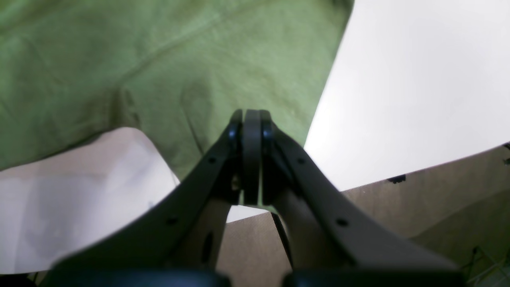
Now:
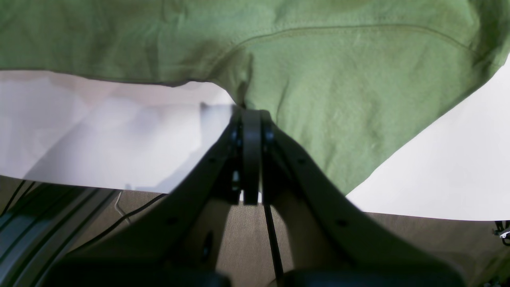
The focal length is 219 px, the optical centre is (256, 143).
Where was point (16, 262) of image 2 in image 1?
out of view
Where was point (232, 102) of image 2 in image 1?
[145, 134]
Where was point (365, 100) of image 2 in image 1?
[257, 78]
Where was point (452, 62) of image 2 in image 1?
[315, 9]
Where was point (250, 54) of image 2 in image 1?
[126, 90]
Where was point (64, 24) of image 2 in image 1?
out of view
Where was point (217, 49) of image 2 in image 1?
[101, 99]
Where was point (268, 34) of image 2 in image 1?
[136, 65]
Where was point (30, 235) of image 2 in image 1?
out of view
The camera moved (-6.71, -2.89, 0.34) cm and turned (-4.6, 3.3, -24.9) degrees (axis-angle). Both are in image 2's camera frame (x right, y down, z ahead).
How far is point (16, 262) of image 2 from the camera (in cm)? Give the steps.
Match in image 1: out of view, so can't triangulate
Depth ≈ 19.4 cm
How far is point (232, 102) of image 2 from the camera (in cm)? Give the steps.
Match in image 1: (145, 134)
Lens distortion: small
With the camera's turn undone = (145, 134) rotated by (4.6, -3.3, 24.9) degrees = (146, 65)
Parallax in x = 146 − 232 = -86 px
Pixels from centre = 146 − 256 = -110 px
Depth = (focal length × move right − pixels from centre × move ahead) / parallax = (219 × (-6.71) − (-110) × 0.34) / (-86) = (-1469.49 − (-37.4)) / (-86) = -1432.09 / (-86) = 16.7 cm
